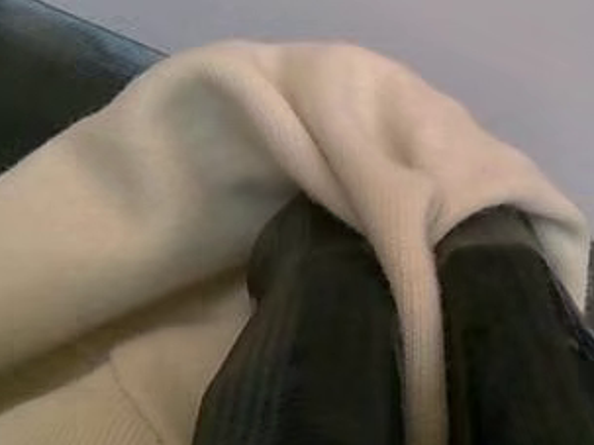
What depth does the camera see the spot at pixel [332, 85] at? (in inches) 3.4
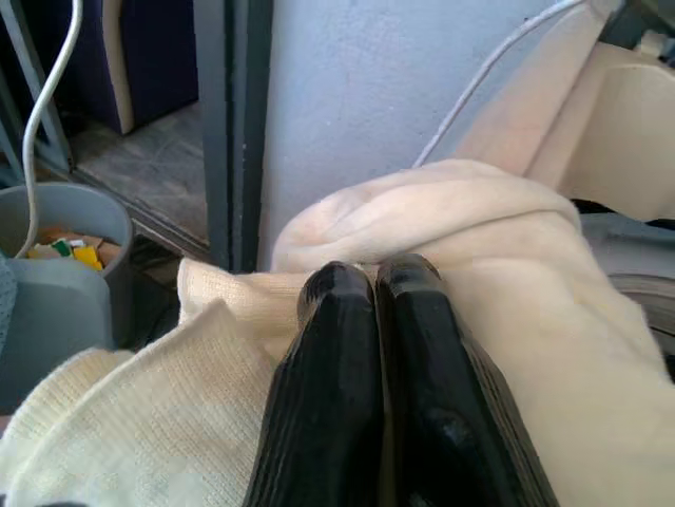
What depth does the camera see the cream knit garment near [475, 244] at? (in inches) 4.3
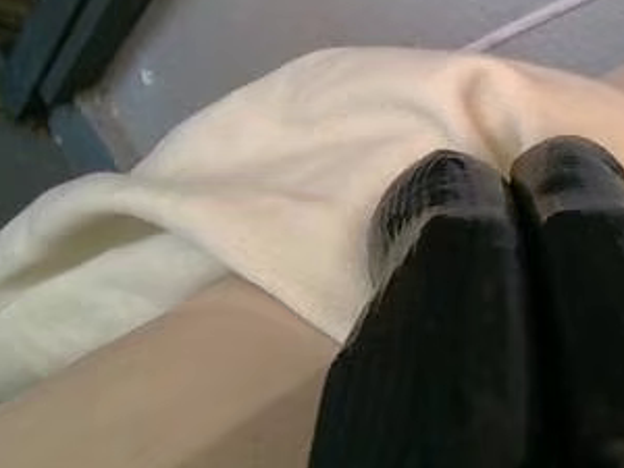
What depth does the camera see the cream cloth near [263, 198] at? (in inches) 4.6
